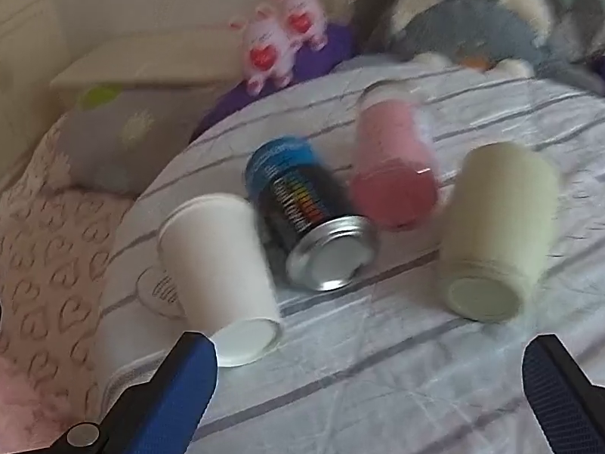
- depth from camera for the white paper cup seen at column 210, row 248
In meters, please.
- 0.277 meters.
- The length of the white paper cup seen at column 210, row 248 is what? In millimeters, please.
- 111 millimeters.
